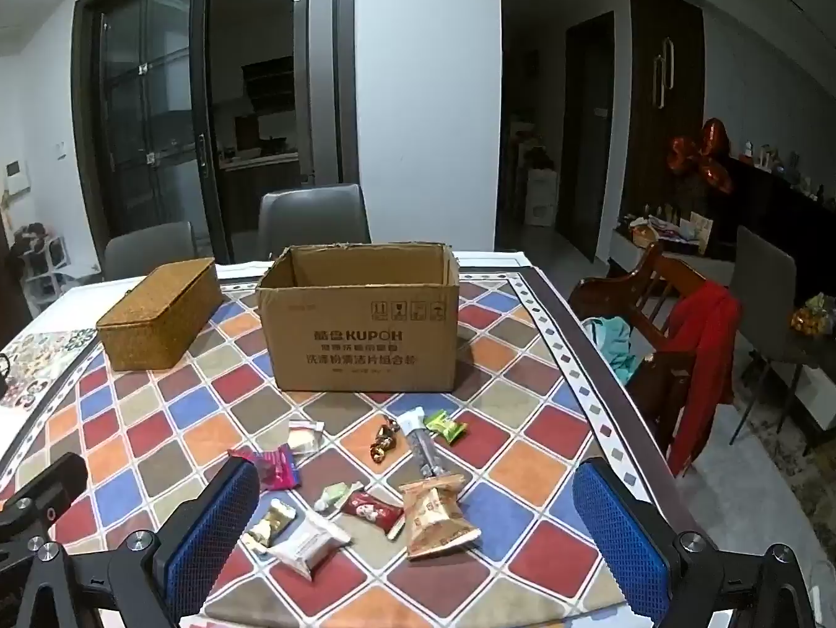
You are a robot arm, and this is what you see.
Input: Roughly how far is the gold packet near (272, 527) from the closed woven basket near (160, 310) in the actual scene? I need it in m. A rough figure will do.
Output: Between the gold packet near (272, 527) and the closed woven basket, the distance is 0.40 m.
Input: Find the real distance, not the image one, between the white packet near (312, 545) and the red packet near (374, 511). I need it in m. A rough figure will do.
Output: The estimated distance from the red packet near (374, 511) to the white packet near (312, 545) is 0.07 m.
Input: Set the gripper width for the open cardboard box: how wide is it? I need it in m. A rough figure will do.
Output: The width across the open cardboard box works out to 0.23 m.
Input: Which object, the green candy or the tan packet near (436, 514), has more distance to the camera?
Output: Of the green candy and the tan packet near (436, 514), the one sitting further away is the green candy.
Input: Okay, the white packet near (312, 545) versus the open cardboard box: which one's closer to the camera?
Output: Looking at the white packet near (312, 545) and the open cardboard box, the camera sits closer to the white packet.
